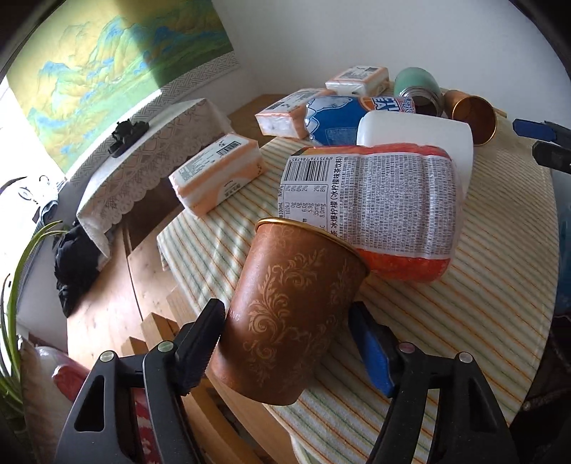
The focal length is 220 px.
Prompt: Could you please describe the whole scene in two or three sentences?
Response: A black gripper is around a brown cup with a swirling floral pattern, above a striped surface. Behind the cup are a red and white labelled container, a white rounded object, a blue container, a green container, another brown cup and several small orange and white boxes. A colourful picture and a lace-edged white cloth can be seen in the background on the left.

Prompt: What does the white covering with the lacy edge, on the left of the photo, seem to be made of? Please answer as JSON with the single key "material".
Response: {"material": "fabric"}

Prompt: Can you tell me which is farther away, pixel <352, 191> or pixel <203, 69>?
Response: Pixel <203, 69>.

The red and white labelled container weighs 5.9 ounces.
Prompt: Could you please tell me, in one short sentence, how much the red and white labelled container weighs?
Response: The red and white labelled container weighs 5.9 ounces.

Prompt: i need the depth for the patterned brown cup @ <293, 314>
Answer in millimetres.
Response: 90 millimeters.

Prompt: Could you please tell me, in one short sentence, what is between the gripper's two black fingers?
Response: A brown cup with a floral pattern is between the gripper's fingers.

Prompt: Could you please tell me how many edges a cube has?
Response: Twelve edges

